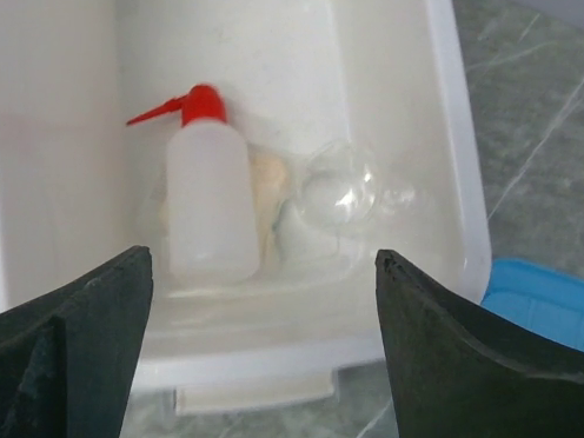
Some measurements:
Nearest to the fingers out of the squeeze bottle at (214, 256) and the white bin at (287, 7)?
Answer:
the squeeze bottle
